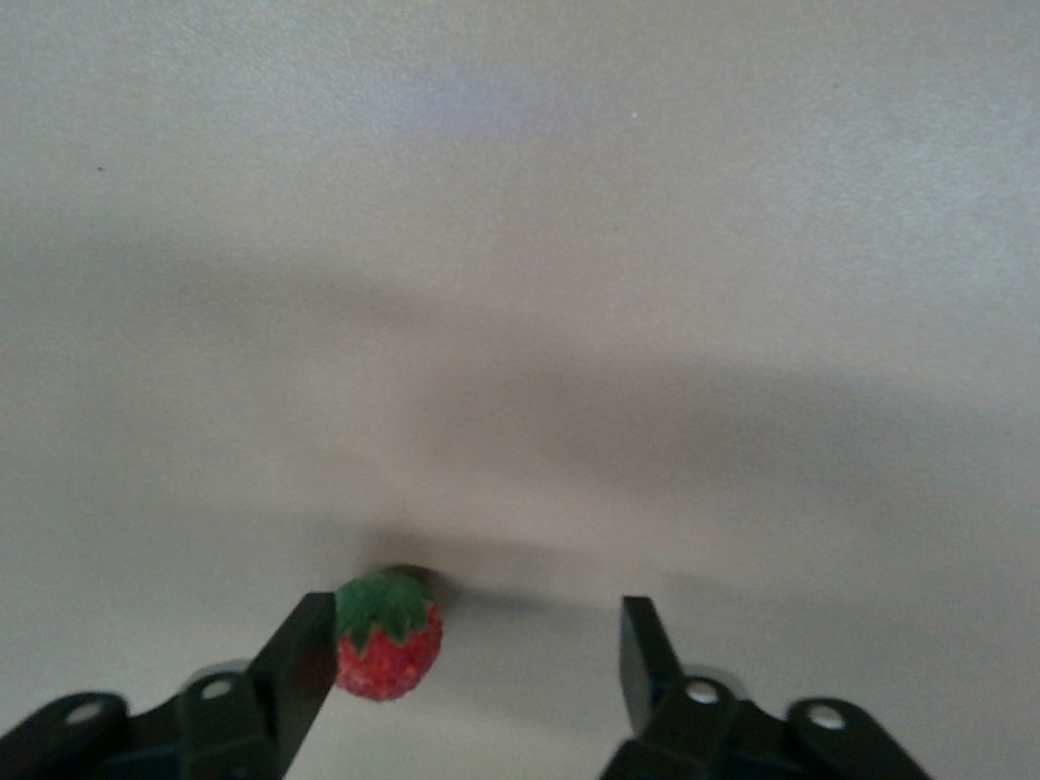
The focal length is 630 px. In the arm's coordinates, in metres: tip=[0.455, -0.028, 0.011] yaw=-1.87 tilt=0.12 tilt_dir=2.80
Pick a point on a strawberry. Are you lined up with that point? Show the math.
Strawberry: at (387, 616)
Going straight down, the gripper lands at: (486, 587)
Error right in the image ≈ -0.024 m
Error up in the image ≈ 0.002 m
Image right, in the arm's axes = (cos(yaw), sin(yaw)) = (cos(-1.87), sin(-1.87)) = (-0.295, -0.956)
Image up, in the arm's axes = (-sin(yaw), cos(yaw)) = (0.956, -0.295)
Move = error right × image right + error up × image up = -0.024 × (-0.295, -0.956) + 0.002 × (0.956, -0.295) = (0.009, 0.022) m
New position = tip + move = (0.455, -0.028) + (0.009, 0.022) = (0.464, -0.006) m
Length of the move = √(0.009² + 0.022²) = 0.024 m
Lined up (within 0.02 m)? 0.024 ≥ 0.02, so no
